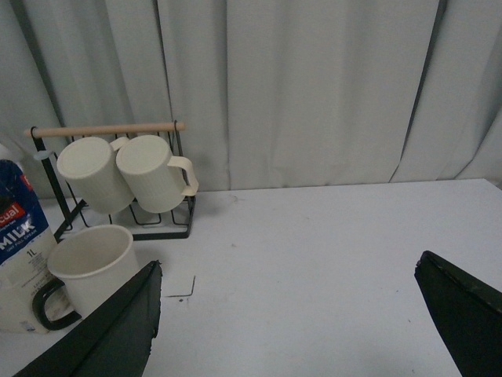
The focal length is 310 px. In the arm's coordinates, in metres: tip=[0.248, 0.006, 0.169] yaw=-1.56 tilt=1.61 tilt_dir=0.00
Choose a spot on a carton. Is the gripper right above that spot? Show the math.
Carton: at (22, 252)
Where the gripper would land: below the image
Offset right in the image ≈ -0.257 m
Offset up in the image ≈ 0.185 m
Image right, in the arm's axes = (cos(yaw), sin(yaw)) = (cos(-1.56), sin(-1.56)) = (0.011, -1.000)
Image up, in the arm's axes = (-sin(yaw), cos(yaw)) = (1.000, 0.011)
Move = offset right · image right + offset up · image up = -0.257 · (0.011, -1.000) + 0.185 · (1.000, 0.011) = (0.182, 0.259) m
Target = tip + move = (0.248, 0.006) + (0.182, 0.259) = (0.430, 0.265) m
Distance to move = √(0.182² + 0.259²) = 0.317 m
Lined up (within 0.02 m)? 0.317 ≥ 0.02, so no
